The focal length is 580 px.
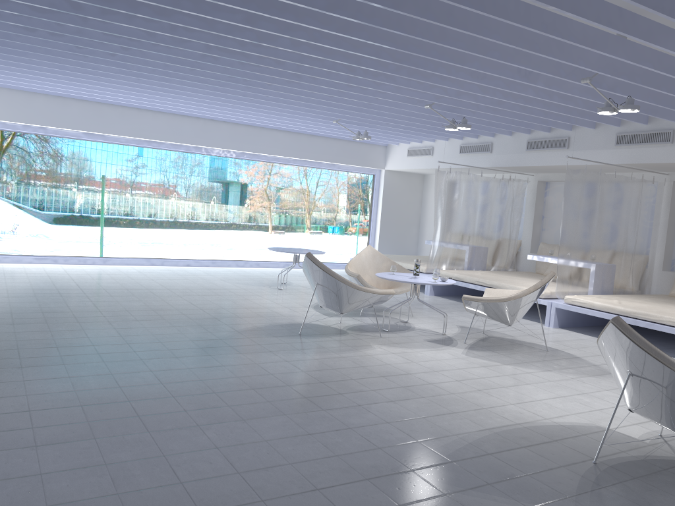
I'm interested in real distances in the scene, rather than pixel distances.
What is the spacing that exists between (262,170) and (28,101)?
4.75 meters

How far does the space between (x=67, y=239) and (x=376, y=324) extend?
6.71 meters

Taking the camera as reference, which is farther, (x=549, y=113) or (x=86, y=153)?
(x=86, y=153)

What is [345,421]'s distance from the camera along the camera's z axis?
3.25m

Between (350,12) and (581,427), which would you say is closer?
(581,427)

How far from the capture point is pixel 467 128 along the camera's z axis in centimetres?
696

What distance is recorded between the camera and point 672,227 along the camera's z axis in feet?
25.4

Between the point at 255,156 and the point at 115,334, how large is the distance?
19.3ft

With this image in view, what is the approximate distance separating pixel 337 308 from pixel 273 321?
81 centimetres

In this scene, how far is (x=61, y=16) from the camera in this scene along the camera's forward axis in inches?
181

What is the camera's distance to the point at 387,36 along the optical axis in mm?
4513

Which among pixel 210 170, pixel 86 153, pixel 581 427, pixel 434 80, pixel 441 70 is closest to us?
pixel 581 427

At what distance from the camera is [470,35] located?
14.7ft

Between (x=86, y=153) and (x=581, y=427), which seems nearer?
(x=581, y=427)

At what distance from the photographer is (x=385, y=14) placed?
4.07 meters

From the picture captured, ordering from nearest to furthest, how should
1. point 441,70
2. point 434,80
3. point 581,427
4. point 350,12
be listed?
point 581,427, point 350,12, point 441,70, point 434,80

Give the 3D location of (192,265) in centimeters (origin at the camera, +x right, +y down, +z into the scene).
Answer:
(-244, 22, 982)

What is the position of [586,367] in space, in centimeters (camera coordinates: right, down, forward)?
(213, 98, 499)

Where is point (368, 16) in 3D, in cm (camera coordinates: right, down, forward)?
(21, -162, 400)

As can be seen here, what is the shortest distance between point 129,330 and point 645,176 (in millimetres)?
6876

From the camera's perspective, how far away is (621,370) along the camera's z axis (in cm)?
304

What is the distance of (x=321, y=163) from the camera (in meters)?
10.9

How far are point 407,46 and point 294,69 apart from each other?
1.43 meters
